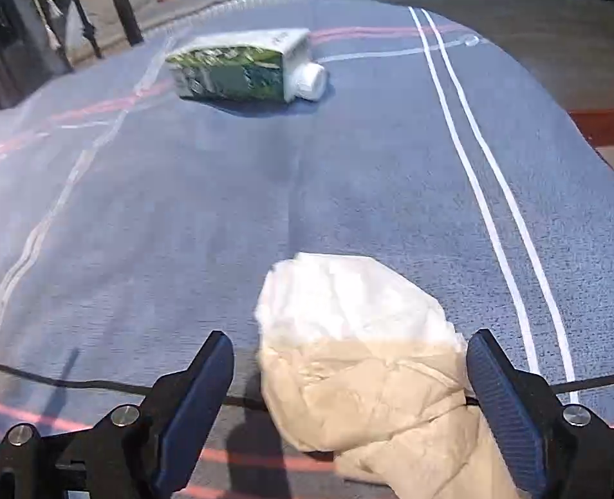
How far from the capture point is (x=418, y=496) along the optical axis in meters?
0.093

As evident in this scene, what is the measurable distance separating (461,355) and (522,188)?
0.098 meters

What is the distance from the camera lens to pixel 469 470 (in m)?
0.094

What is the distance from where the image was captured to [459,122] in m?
0.214

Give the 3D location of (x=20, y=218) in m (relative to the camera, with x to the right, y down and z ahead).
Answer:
(-0.253, -0.024, 0.282)

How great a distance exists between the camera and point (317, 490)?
0.344ft

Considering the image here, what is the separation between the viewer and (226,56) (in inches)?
10.86

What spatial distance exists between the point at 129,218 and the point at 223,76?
140 millimetres

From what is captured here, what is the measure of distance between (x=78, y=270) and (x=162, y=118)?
0.176 metres

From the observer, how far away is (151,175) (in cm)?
25.8

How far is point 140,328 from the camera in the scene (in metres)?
0.161

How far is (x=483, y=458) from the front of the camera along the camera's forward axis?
0.095 m

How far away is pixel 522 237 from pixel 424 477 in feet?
0.343

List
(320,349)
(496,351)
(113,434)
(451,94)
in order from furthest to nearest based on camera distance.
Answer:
(451,94), (320,349), (496,351), (113,434)

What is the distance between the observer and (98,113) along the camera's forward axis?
14.94 inches

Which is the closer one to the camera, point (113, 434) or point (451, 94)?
point (113, 434)

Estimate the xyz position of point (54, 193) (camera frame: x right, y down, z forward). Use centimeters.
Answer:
(-22.1, -4.6, 29.2)

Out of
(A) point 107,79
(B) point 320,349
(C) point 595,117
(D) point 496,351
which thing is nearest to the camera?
(D) point 496,351

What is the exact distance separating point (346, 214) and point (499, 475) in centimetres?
12.9

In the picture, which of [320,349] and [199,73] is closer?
[320,349]

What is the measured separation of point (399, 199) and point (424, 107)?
0.299 ft

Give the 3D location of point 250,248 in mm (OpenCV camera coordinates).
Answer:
(-26, -1, 184)

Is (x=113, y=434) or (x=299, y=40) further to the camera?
(x=299, y=40)
